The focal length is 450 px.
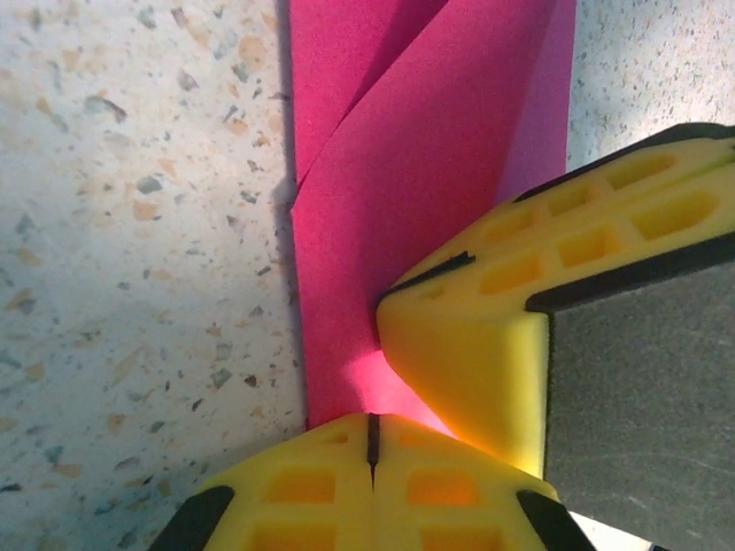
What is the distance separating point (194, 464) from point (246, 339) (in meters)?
0.022

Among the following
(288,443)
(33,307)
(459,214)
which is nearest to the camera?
(33,307)

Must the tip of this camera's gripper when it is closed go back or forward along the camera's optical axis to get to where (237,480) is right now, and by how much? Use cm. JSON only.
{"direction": "back", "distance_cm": 2.8}

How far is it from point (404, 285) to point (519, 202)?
3.3 cm

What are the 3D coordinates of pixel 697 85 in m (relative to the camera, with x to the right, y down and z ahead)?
(0.147, -0.085, 0.198)

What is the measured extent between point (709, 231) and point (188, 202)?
0.069m

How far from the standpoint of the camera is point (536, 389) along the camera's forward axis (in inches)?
2.43

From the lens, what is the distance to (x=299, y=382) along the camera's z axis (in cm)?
8.3

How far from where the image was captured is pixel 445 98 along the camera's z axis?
9.5 cm

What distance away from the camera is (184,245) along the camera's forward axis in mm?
66

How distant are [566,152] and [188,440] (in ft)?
0.409

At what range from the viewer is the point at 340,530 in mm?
55

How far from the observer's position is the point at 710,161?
69 millimetres

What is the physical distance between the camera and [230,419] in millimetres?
75

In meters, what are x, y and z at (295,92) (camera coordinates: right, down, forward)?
(-0.012, -0.030, 0.072)

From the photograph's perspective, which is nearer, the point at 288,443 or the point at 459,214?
the point at 288,443

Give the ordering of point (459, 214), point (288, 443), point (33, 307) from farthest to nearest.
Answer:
point (459, 214), point (288, 443), point (33, 307)

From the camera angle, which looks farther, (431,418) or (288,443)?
(431,418)

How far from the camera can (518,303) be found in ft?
0.204

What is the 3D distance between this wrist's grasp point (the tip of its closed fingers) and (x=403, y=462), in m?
0.023

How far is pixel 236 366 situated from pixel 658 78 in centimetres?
18.7

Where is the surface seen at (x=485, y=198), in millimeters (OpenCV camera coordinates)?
(28, -19, 108)

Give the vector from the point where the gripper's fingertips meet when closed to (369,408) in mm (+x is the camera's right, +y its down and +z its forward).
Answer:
(-1, -6, 1)

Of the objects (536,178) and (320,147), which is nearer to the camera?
(320,147)

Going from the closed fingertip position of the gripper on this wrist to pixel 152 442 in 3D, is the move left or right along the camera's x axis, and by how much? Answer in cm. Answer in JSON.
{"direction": "left", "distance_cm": 3.4}

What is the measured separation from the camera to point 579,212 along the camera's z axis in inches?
3.03

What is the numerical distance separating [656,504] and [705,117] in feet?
0.718
